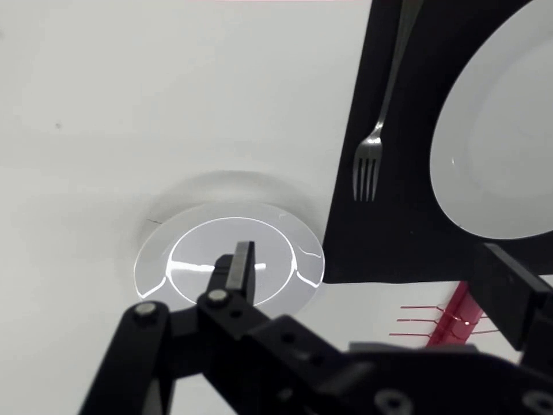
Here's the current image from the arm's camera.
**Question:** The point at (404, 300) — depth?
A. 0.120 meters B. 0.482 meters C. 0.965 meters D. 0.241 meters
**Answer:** B

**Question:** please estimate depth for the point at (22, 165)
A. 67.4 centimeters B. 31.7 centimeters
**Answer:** B

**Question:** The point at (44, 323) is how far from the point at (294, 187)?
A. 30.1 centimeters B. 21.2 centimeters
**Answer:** A

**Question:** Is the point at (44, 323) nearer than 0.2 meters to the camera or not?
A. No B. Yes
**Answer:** A

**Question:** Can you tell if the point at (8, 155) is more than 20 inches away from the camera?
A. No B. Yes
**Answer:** A

